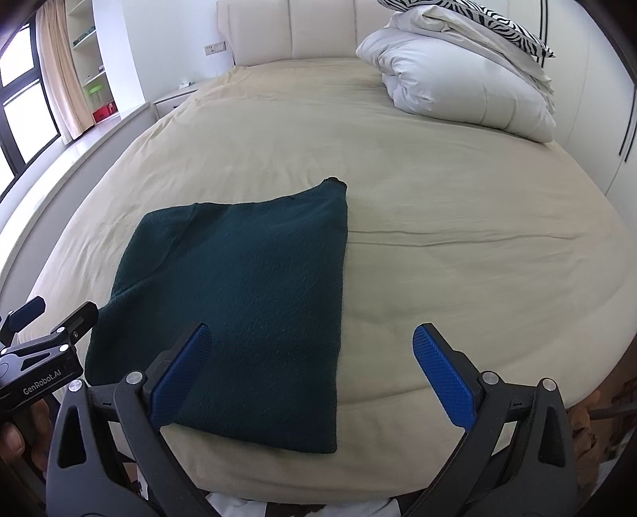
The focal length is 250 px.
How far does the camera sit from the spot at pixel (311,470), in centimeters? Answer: 14.3 cm
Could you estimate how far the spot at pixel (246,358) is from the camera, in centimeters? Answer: 19.6 cm
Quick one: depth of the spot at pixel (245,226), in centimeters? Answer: 29.1 cm
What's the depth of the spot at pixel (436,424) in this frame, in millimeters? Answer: 157 mm
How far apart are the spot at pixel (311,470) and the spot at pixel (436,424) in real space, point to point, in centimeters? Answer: 11.2 cm
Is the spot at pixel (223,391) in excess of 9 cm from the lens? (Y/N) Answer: Y
